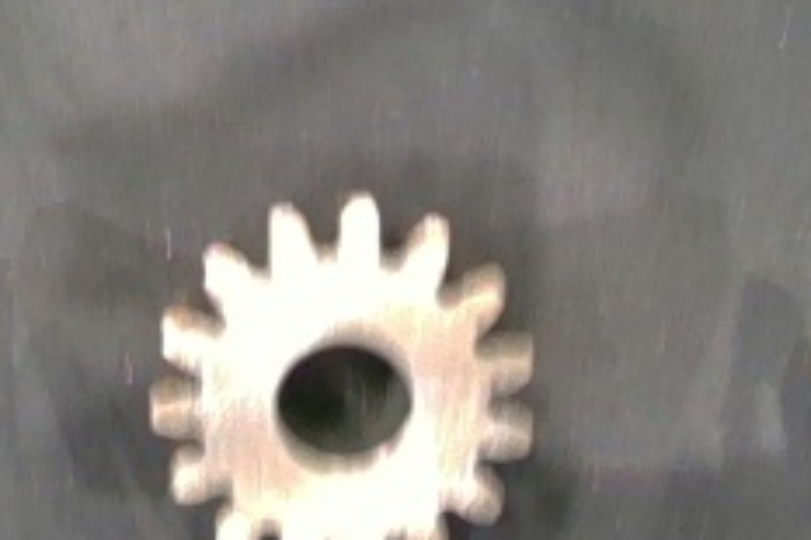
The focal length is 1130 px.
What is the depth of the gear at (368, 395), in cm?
12.4
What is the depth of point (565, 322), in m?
0.149
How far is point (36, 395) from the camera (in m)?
0.146
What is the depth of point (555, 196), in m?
0.146
